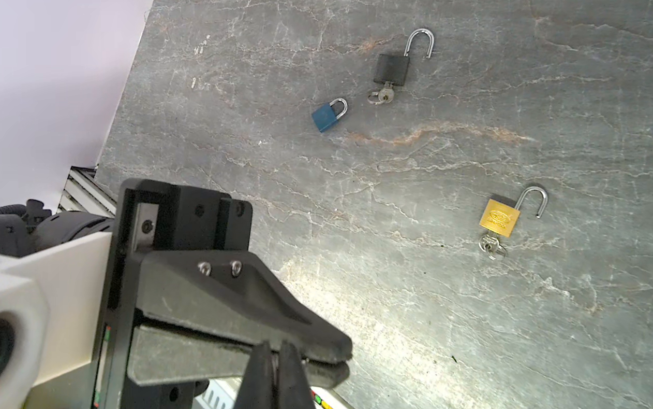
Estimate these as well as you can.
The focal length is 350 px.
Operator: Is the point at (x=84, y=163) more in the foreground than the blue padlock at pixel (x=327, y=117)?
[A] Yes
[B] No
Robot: [B]
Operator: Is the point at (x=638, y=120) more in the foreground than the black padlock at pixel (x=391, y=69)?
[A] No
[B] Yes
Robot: [B]
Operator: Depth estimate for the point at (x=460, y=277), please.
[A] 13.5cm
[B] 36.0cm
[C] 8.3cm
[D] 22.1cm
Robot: [B]
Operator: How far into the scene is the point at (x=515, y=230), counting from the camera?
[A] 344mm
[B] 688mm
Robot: [A]
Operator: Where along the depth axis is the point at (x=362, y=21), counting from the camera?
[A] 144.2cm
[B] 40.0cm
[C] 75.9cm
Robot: [B]
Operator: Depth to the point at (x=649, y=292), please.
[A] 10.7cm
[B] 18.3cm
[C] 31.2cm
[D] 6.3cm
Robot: [C]
